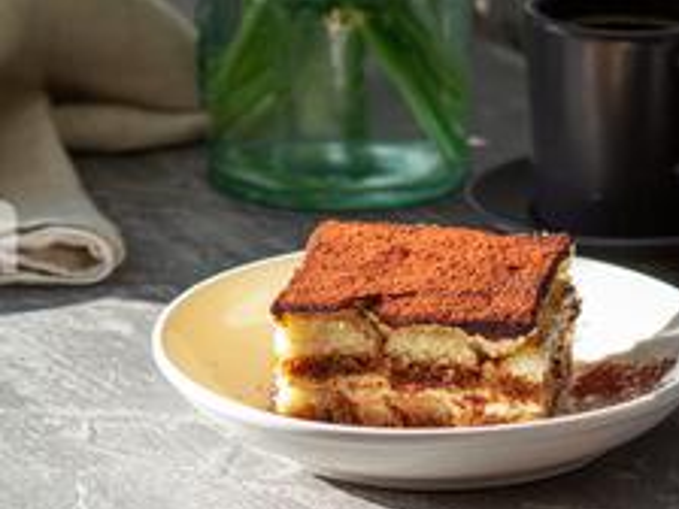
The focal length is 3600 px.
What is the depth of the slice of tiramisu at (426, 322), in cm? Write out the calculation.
Opposite edges: (270, 307), (580, 307)
True span ≈ 11.2 cm
Span in the image = 580 - 270 = 310 px
Distance = focal length × true span / span in the image = 3600 × 11.2 / 310 = 130.1 cm
